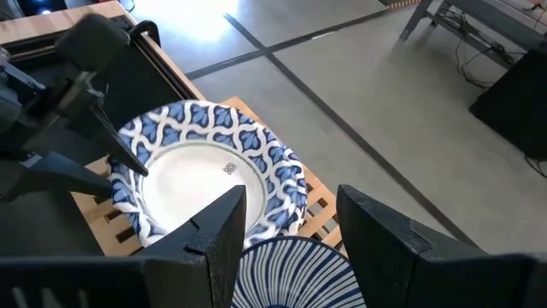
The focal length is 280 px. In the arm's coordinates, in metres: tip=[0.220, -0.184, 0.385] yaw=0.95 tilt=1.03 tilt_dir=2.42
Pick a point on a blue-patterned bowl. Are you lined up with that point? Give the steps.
Blue-patterned bowl: pixel (206, 150)
Spot straight below the gripper: (263, 272)
Offset right in the picture ≈ -0.064 m
Offset up in the picture ≈ 0.162 m
Picture right, in the arm's axes = (cos(yaw), sin(yaw)) = (cos(0.95), sin(0.95)) = (0.582, 0.813)
Picture up, in the arm's axes = (-sin(yaw), cos(yaw)) = (-0.813, 0.582)
Move = offset right × picture right + offset up × picture up = -0.064 × (0.582, 0.813) + 0.162 × (-0.813, 0.582) = (-0.169, 0.042) m
Target = tip + move = (0.220, -0.184) + (-0.169, 0.042) = (0.051, -0.142) m
Distance to move = √((-0.169)² + 0.042²) = 0.174 m
Lined up (within 0.02 m)? 0.174 ≥ 0.02, so no
